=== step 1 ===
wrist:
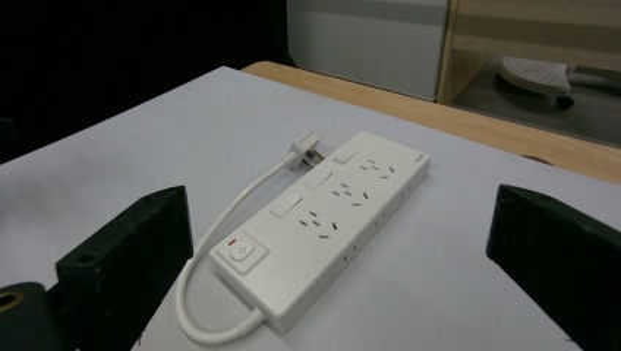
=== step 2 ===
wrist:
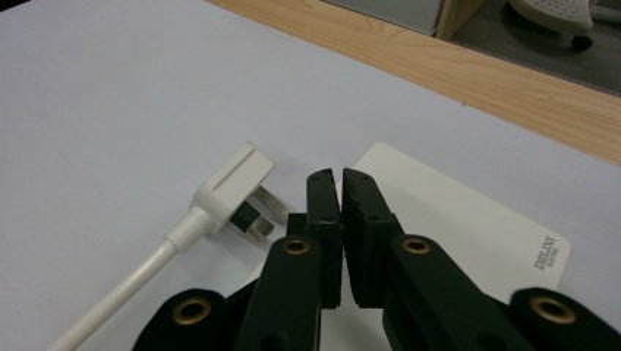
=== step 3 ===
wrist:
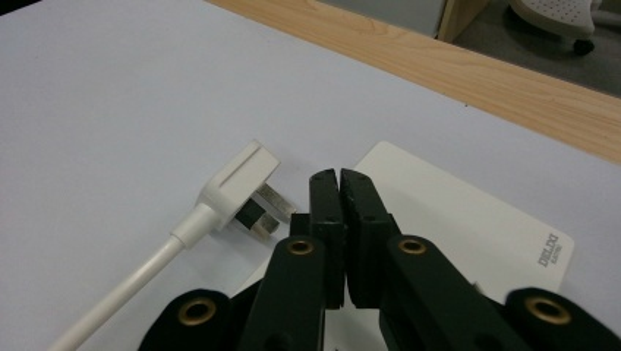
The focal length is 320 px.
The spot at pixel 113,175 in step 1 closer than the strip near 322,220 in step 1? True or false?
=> False
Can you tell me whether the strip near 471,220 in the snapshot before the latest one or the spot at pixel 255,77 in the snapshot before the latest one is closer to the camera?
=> The strip near 471,220 in the snapshot before the latest one
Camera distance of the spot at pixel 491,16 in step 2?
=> Approx. 1.453 meters
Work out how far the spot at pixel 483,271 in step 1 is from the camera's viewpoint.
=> Approx. 0.243 meters
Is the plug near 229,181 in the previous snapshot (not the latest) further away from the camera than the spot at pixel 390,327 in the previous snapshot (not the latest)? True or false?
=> True
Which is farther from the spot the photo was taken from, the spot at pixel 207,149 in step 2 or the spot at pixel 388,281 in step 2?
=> The spot at pixel 207,149 in step 2
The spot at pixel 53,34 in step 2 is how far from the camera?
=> Approx. 0.277 meters
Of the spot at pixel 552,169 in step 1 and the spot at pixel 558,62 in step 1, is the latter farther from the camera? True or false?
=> True
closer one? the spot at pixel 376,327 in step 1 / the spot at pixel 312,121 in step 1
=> The spot at pixel 376,327 in step 1
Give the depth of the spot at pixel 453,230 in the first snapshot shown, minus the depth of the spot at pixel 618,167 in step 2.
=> 0.113 meters
